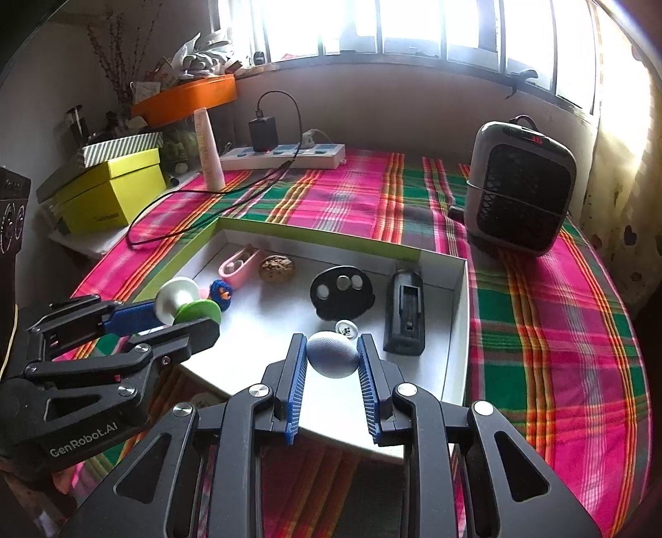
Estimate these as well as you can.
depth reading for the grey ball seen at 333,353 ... 4.2 inches
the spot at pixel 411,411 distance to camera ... 2.7 inches
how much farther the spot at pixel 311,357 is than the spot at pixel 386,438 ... 1.7 inches
